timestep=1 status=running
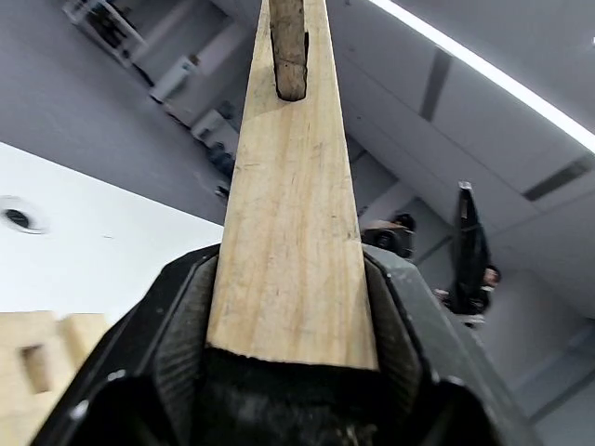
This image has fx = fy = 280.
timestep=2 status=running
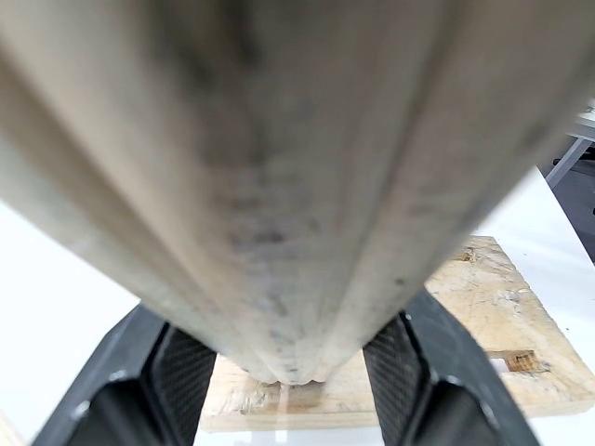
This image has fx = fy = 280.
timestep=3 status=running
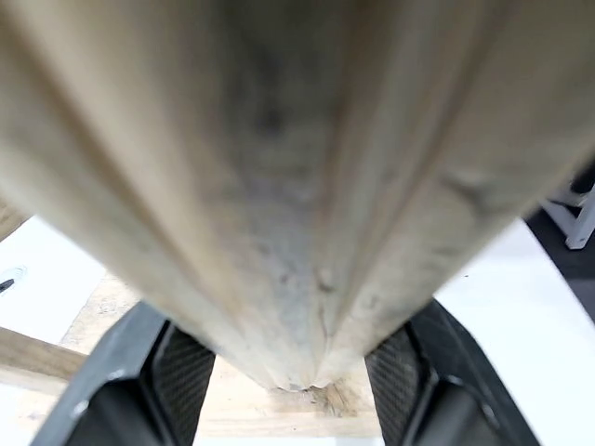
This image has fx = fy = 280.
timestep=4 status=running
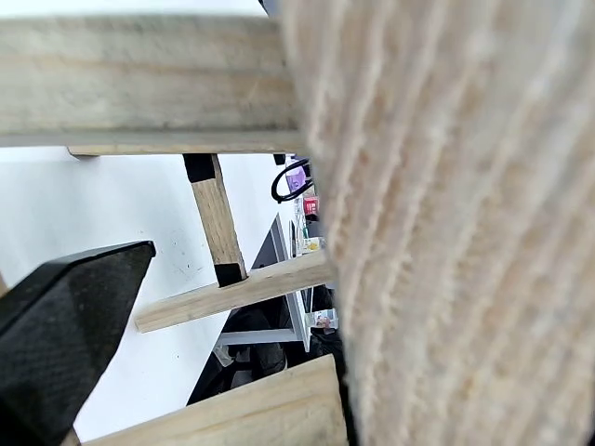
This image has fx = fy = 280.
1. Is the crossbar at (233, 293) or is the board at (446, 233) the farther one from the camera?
crossbar
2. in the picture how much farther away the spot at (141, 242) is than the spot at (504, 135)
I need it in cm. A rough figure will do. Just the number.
6
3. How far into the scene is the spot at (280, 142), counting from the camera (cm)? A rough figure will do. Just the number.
5
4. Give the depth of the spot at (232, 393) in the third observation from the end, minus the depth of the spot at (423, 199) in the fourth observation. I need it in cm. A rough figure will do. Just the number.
7
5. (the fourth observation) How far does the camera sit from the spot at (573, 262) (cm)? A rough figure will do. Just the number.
3
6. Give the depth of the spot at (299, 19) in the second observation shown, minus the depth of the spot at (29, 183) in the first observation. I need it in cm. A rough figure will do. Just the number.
-36
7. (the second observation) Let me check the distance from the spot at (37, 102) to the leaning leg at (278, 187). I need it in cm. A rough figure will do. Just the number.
3
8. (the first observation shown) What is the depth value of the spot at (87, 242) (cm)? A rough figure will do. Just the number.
40
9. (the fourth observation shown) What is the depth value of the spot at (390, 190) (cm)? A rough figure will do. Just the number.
3
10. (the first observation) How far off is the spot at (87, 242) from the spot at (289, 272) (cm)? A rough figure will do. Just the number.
43
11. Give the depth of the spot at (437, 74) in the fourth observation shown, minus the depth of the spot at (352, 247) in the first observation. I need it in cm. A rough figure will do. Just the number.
-5
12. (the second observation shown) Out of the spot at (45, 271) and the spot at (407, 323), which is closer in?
spot at (407, 323)
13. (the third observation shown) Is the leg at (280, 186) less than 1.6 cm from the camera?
no
